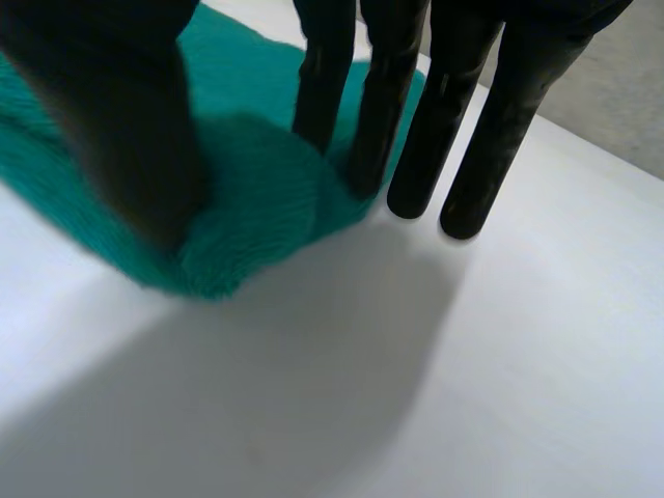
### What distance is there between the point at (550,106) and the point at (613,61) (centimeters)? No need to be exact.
8 cm

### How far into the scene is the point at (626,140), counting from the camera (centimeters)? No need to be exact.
52 cm

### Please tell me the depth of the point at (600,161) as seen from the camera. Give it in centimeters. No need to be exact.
51 cm

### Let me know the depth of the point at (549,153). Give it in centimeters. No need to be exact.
49 cm

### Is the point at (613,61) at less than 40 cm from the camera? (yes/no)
No

